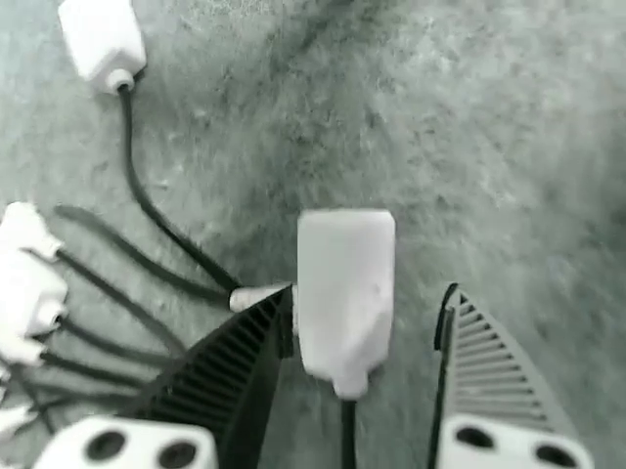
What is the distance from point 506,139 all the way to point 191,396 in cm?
11.6

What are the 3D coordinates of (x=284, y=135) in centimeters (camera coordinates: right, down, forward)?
(-1.2, -4.0, 17.6)

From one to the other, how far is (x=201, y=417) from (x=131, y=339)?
0.132 meters

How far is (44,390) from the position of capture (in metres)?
0.222

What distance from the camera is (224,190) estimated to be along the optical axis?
7.30 inches

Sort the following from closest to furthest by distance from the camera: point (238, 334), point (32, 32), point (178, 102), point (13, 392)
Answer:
point (238, 334) → point (178, 102) → point (13, 392) → point (32, 32)

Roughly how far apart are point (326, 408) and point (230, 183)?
0.315ft

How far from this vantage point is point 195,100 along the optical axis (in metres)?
0.200

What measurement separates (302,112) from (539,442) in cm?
13.7

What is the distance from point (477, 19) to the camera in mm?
147

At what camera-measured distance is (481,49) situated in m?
0.145

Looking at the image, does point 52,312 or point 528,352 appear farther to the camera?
point 52,312

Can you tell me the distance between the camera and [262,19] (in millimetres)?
188

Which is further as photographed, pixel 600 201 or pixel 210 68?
pixel 210 68

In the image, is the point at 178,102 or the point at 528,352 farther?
the point at 178,102

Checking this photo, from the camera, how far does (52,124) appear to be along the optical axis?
0.815ft

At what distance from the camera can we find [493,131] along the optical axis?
14.1 cm

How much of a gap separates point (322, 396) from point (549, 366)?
0.073 m

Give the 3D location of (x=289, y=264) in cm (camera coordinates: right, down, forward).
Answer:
(-0.9, 1.1, 16.8)

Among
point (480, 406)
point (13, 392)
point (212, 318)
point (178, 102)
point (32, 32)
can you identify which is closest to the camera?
point (480, 406)

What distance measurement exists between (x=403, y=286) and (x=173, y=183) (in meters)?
0.114

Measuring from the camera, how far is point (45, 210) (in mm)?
241

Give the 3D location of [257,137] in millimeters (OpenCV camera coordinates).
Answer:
(-23, -40, 181)
